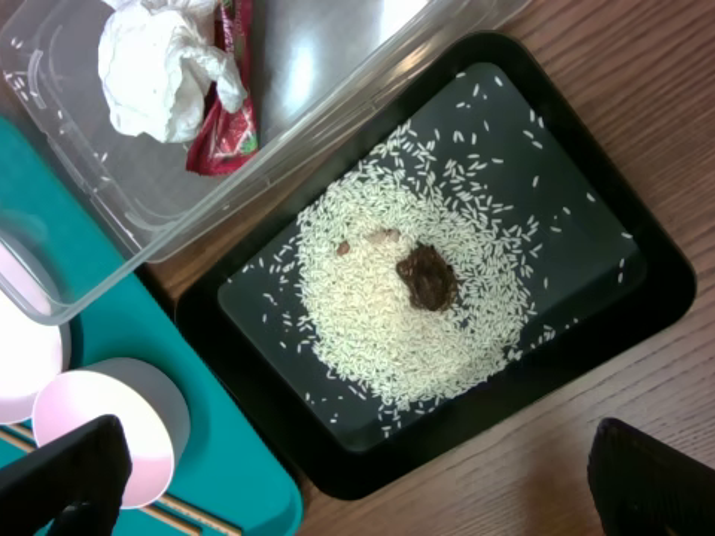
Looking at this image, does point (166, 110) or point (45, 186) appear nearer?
point (166, 110)

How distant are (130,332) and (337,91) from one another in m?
0.28

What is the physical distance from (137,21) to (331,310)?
0.21m

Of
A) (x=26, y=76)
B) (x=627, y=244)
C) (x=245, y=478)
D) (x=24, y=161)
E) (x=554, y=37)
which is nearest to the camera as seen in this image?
(x=554, y=37)

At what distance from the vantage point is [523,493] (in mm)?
354

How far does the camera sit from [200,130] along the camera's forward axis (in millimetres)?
286

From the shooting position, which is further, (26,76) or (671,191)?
(26,76)

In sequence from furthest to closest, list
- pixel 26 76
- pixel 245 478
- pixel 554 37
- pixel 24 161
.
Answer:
pixel 245 478 > pixel 24 161 > pixel 26 76 > pixel 554 37

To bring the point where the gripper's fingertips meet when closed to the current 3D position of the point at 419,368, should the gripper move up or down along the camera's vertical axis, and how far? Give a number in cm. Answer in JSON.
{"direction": "down", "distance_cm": 3.6}

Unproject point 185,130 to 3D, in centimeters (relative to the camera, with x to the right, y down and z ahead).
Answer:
(-10.5, -8.4, 29.3)

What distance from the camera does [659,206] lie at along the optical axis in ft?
0.92

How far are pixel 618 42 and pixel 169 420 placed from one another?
14.86 inches

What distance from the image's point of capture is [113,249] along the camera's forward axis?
36.4 centimetres

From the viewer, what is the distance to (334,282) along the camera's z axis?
33.2cm

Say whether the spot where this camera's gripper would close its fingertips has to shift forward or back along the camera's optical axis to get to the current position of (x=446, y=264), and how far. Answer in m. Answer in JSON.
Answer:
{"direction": "forward", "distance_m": 0.216}

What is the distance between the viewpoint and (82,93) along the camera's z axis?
1.088 feet

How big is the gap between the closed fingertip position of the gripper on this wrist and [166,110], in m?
0.24

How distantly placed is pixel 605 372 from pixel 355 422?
0.583 feet

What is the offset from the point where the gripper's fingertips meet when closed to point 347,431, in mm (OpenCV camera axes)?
(-7, 90, 274)

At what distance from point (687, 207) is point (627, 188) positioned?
0.06m

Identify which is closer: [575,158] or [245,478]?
[575,158]

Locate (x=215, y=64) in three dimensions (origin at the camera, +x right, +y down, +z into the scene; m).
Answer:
(-0.072, -0.103, 0.243)

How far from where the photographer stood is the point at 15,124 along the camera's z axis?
1.139ft

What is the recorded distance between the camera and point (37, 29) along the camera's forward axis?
1.060 feet

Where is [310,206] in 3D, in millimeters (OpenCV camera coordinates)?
(-31, -41, 324)

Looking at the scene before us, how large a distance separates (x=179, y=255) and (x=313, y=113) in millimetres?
195

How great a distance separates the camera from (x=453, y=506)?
0.37 meters
